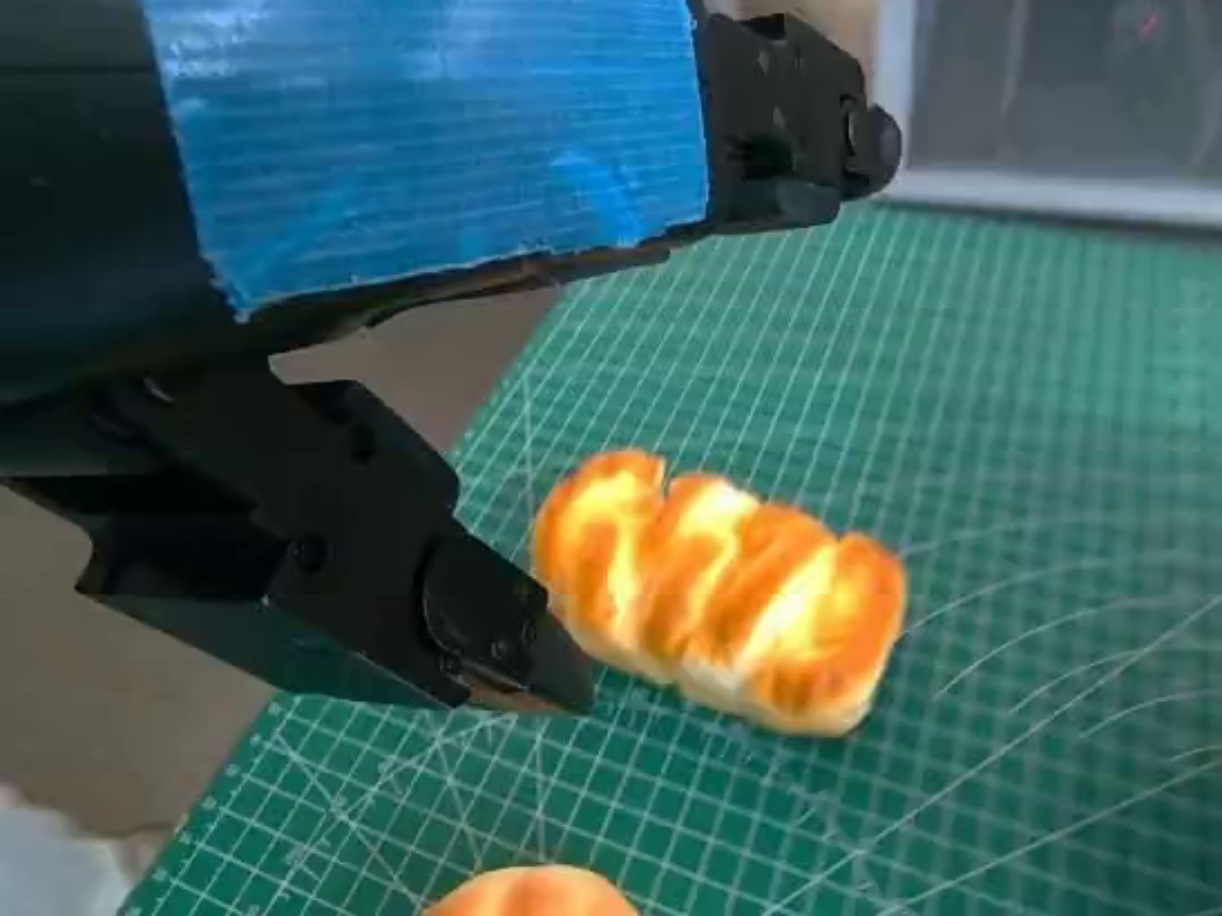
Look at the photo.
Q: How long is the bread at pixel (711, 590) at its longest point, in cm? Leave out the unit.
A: 10.9
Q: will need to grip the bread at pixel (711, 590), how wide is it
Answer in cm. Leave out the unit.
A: 5.7
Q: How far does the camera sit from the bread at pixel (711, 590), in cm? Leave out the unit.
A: 23.9
